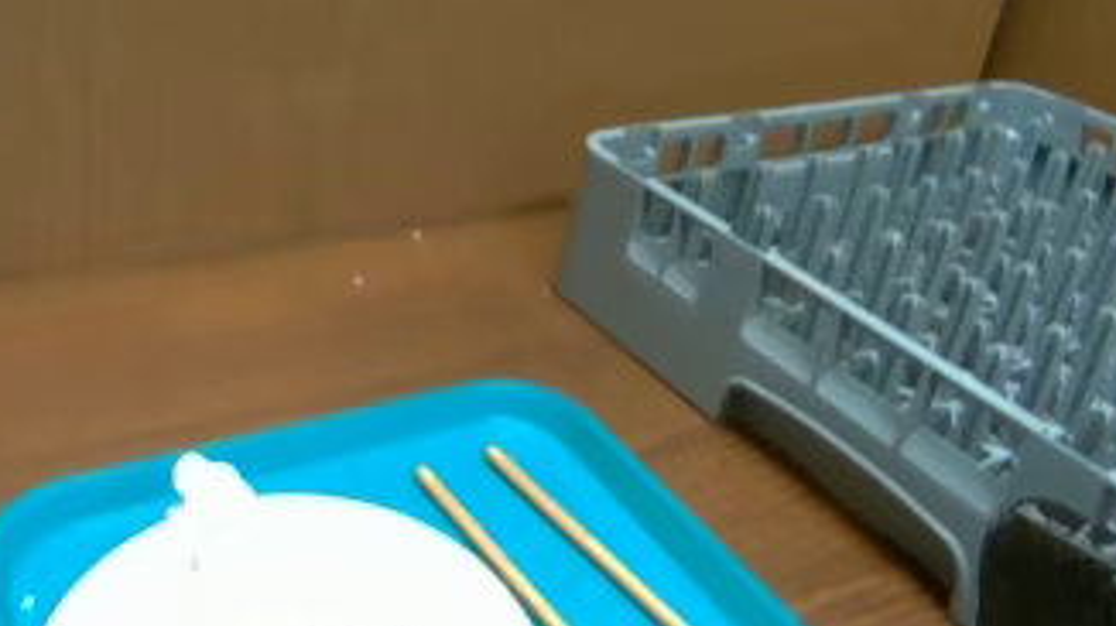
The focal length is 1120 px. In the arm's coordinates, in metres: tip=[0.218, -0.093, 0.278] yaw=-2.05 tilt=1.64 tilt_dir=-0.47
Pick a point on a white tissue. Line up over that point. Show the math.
White tissue: pixel (200, 501)
Spot straight below the gripper: below the image
Gap right in the image ≈ -0.072 m
Gap up in the image ≈ 0.305 m
Image right, in the arm's axes = (cos(yaw), sin(yaw)) = (cos(-2.05), sin(-2.05)) = (-0.461, -0.887)
Image up, in the arm's axes = (-sin(yaw), cos(yaw)) = (0.887, -0.461)
Move = gap right × image right + gap up × image up = -0.072 × (-0.461, -0.887) + 0.305 × (0.887, -0.461) = (0.304, -0.077) m
Target = tip + move = (0.218, -0.093) + (0.304, -0.077) = (0.522, -0.170) m
Distance to move = √(0.304² + (-0.077)²) = 0.314 m
Lined up before the move (within 0.02 m)? 0.314 ≥ 0.02, so no
